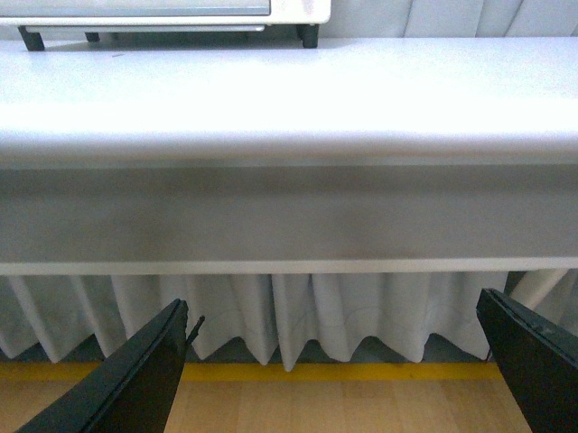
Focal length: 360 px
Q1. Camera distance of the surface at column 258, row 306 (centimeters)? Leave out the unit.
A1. 78.2

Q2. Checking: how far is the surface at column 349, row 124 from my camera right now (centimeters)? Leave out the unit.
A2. 21.5

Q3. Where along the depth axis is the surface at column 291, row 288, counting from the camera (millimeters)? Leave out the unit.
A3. 747

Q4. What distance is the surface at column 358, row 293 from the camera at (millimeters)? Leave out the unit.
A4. 799

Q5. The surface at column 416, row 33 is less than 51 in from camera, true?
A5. Yes.

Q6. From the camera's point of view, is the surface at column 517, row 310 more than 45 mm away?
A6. Yes.

